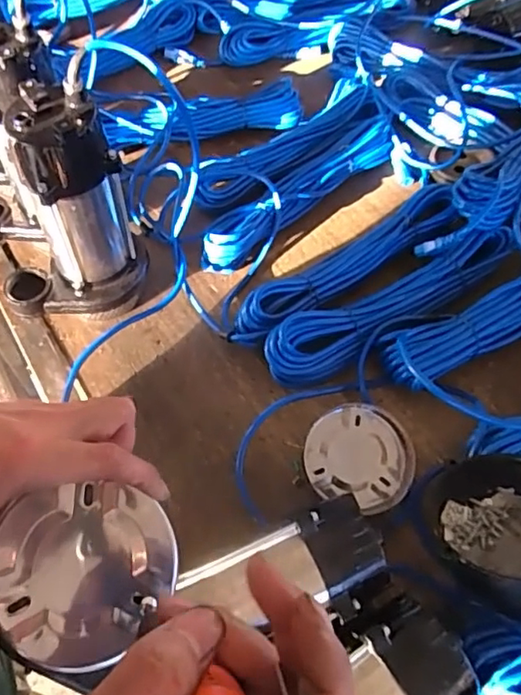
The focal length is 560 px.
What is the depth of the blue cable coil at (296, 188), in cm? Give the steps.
Endpoints: (200, 259), (387, 121)
Real size ≈ 32.2 cm
Size in the image = sqrt((387 - 200)^2 + (259 - 121)^2) = 232 px
Depth = focal length * real size / size in the image = 560 * 32.2 / 232 = 77.7 cm
